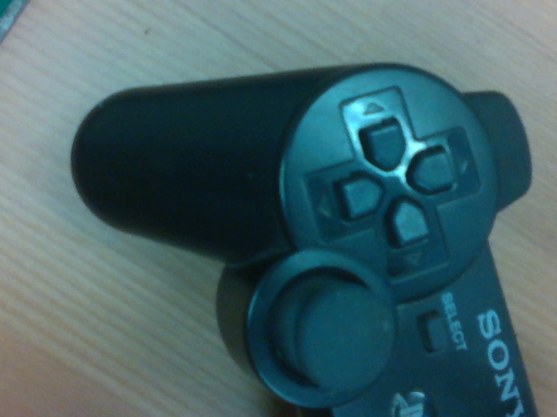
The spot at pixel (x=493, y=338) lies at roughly 0.155m from the camera.
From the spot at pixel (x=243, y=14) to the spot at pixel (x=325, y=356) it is 0.088m.
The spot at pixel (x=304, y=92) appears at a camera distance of 0.142m.
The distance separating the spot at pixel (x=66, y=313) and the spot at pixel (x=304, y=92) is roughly 0.083m.
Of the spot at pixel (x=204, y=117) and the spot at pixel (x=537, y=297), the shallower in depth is the spot at pixel (x=204, y=117).
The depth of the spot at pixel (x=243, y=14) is 0.181m.
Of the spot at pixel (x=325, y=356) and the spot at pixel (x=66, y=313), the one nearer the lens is the spot at pixel (x=325, y=356).
